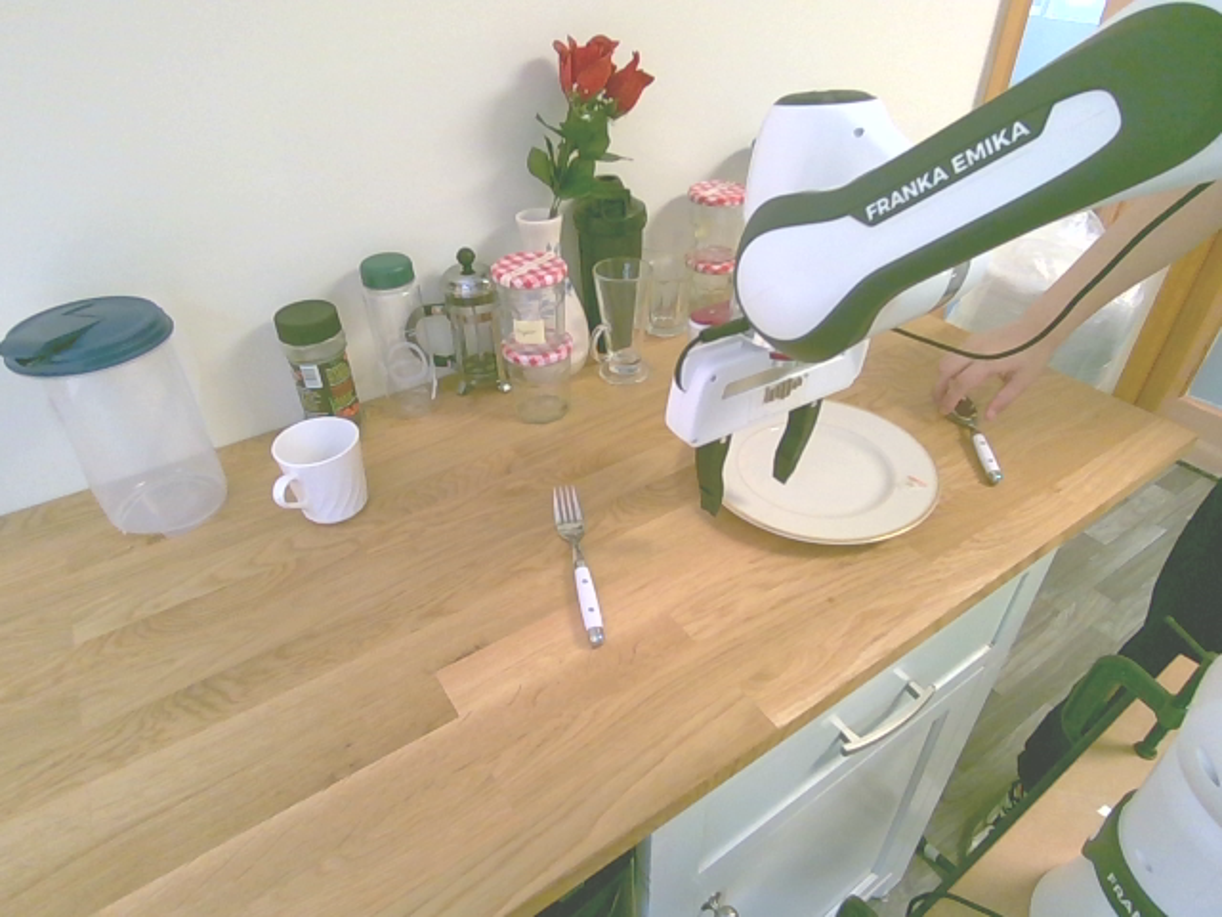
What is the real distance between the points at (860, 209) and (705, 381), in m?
0.20
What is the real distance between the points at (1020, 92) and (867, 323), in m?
0.13
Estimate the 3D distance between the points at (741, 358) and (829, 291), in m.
0.17
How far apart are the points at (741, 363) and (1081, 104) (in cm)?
29.5
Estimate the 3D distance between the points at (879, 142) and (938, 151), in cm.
13.6
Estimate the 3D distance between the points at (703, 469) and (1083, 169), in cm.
39.3
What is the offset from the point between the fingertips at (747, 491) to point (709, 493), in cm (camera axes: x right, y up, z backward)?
-4.1, 0.0, 3.5
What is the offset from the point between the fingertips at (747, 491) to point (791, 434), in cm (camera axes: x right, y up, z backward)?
3.8, 5.4, 1.7
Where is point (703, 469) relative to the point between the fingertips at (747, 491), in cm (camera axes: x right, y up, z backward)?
-4.8, 2.2, 4.7
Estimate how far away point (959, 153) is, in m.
0.34
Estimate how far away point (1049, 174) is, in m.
0.32
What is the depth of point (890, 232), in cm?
37.7
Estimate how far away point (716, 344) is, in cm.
57.3
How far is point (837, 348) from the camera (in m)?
0.43
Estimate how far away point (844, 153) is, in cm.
48.4
